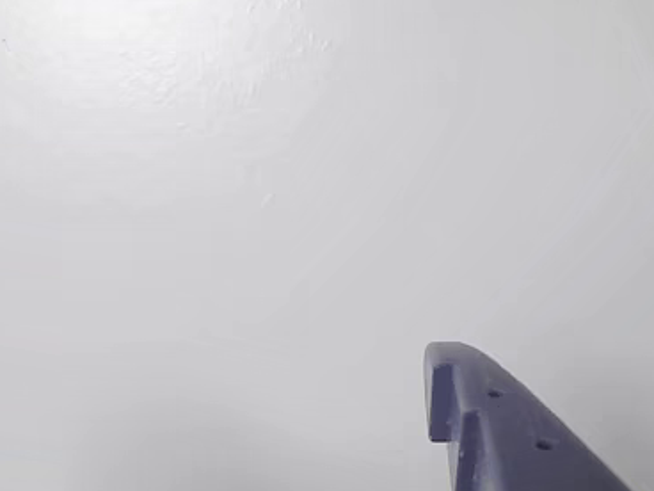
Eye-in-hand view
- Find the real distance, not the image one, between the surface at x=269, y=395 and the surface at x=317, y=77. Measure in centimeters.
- Best guess: 7.3 cm.
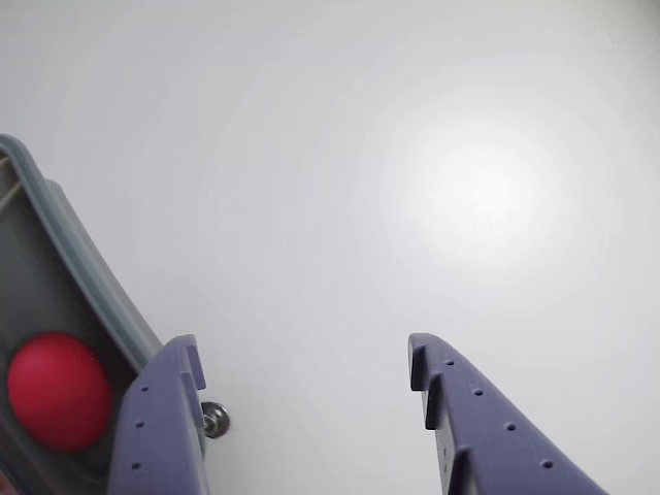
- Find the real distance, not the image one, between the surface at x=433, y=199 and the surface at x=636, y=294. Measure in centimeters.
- Best guess: 12.1 cm.
